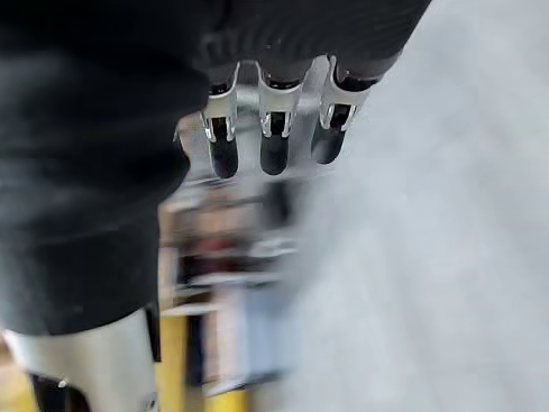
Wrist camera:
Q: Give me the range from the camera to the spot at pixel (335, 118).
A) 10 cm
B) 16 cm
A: B
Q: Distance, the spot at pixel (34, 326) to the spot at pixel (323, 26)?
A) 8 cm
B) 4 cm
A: A
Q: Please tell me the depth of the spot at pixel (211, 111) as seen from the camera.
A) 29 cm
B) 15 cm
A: B
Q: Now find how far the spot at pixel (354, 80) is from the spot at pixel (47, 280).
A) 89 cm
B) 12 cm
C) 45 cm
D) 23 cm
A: B
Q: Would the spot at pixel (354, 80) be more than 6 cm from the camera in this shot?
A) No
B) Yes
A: B
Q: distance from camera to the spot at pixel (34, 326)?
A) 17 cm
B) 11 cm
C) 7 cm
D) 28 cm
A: C
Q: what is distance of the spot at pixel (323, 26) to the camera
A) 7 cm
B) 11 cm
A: A
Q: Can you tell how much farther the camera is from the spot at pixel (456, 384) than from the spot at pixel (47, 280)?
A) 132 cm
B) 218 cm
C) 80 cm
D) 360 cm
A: C
